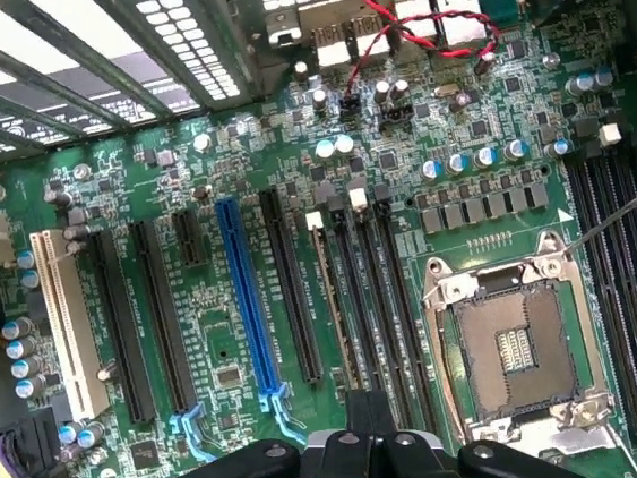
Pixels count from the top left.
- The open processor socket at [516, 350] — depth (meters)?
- 0.209 m
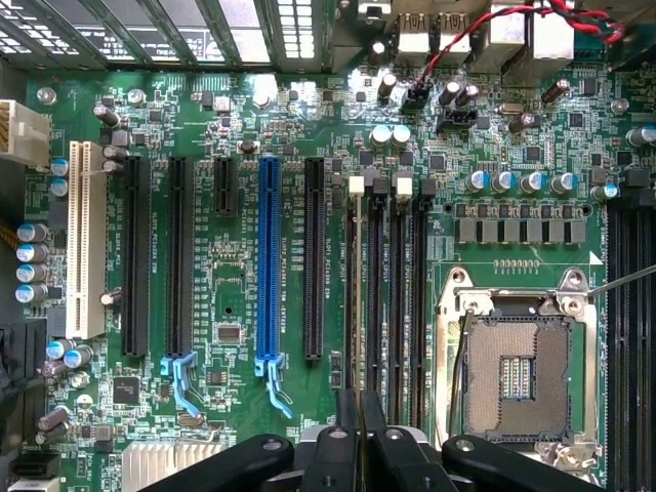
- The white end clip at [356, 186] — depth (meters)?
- 0.171 m
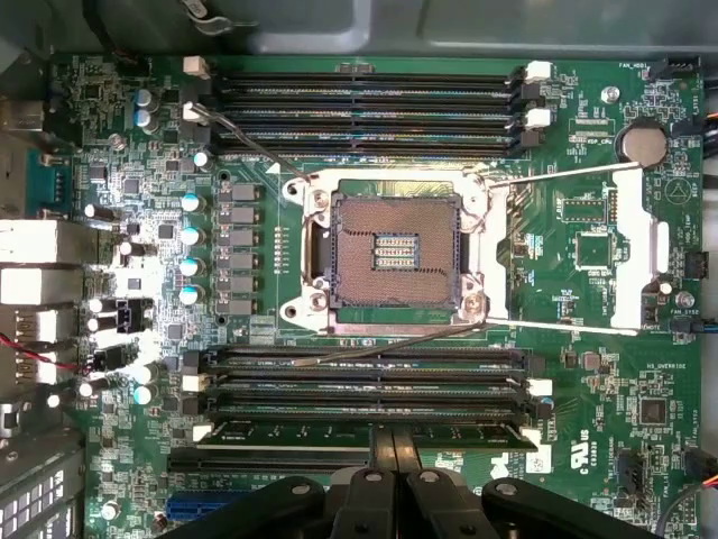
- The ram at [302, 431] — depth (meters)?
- 0.191 m
